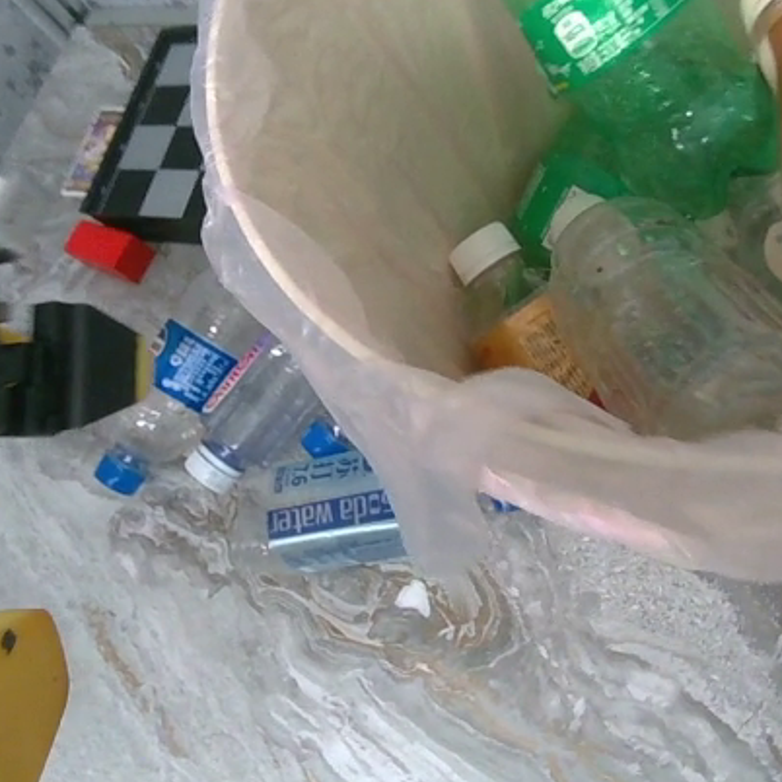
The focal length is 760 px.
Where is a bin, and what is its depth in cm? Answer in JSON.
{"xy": [376, 117], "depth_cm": 27.7}
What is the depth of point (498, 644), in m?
0.405
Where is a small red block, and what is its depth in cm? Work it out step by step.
Pixel: (107, 249)
Edges: (72, 234), (147, 265)
Size in pixels = sqrt((147 - 72)^2 + (265 - 234)^2) = 81 px
Real size ≈ 6.4 cm
Distance from the camera = focal length * real size / size in pixels = 760 * 6.4 / 81 = 60.0 cm
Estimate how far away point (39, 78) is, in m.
0.793
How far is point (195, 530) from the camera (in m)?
0.491
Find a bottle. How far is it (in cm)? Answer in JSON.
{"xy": [623, 26], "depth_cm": 24.6}
